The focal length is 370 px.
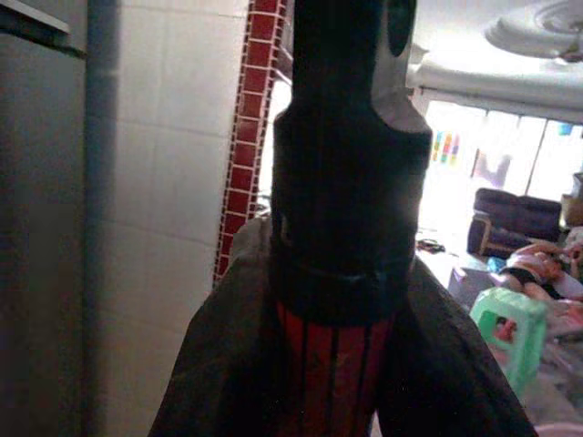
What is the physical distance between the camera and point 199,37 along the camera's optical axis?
746mm

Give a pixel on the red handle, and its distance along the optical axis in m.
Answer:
(333, 368), 0.061 m

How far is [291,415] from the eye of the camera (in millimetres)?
69

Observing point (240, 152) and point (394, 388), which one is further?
point (240, 152)

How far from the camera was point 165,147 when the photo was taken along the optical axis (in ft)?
2.69

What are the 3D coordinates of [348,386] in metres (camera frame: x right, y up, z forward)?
(0.009, -0.028, 0.063)

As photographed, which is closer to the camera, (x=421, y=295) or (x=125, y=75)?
(x=421, y=295)

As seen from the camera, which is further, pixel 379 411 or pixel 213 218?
pixel 213 218

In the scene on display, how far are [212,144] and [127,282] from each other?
41.6 cm

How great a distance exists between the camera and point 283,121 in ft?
0.20

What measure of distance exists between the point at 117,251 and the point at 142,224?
0.11m

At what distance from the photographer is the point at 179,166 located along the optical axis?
0.82 metres

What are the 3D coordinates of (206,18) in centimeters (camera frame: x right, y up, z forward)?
(-17.3, 39.8, 73.2)

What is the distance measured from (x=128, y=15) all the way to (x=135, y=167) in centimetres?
32.2

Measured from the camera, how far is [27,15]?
63.2 centimetres

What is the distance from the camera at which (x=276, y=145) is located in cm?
6.3

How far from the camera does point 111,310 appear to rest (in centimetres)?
94.4

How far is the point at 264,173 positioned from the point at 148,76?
0.33 m
